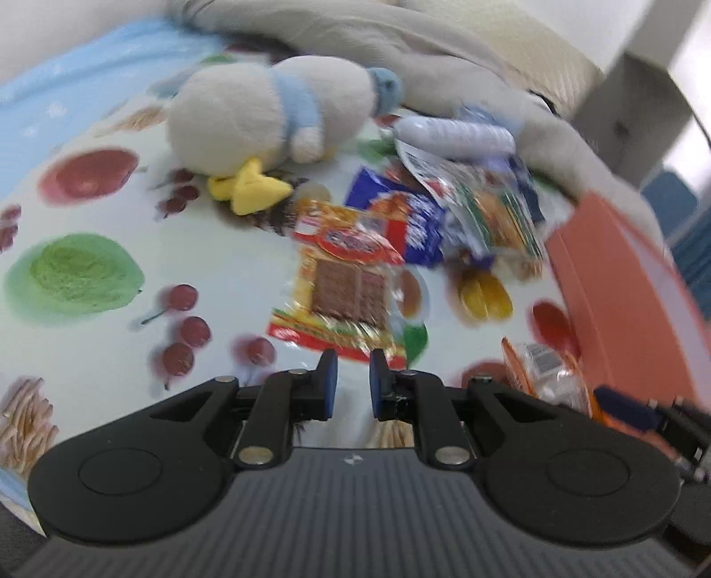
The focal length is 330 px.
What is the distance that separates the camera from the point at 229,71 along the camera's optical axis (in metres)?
0.199

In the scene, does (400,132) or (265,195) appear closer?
(265,195)

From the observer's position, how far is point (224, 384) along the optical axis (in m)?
0.091

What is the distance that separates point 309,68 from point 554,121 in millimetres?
640

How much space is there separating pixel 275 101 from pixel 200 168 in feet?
0.264

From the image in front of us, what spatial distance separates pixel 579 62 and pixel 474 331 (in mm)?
2059

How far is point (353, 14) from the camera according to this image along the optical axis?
0.491 meters

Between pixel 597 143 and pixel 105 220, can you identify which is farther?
pixel 597 143

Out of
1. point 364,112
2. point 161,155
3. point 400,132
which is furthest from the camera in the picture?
point 400,132

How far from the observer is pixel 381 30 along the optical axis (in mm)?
513

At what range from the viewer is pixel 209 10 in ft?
1.616

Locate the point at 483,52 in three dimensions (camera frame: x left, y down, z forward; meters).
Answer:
(-0.333, -0.592, 0.678)

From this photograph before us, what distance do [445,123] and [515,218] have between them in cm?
17.4

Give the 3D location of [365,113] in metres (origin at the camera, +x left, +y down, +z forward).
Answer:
(-0.010, -0.166, 0.308)

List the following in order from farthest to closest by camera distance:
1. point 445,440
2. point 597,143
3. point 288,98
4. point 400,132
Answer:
point 597,143, point 400,132, point 288,98, point 445,440

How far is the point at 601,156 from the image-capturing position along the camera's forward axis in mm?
1661

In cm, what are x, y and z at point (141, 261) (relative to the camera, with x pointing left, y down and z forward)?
(14.3, -1.2, 18.8)

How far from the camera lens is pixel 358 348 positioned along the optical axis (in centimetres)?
21.7

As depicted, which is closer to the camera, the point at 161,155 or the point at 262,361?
the point at 262,361

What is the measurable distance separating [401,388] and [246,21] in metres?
0.719

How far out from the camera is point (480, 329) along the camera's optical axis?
0.276 meters

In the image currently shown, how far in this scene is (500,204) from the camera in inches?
13.68

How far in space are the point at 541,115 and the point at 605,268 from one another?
1.540 feet
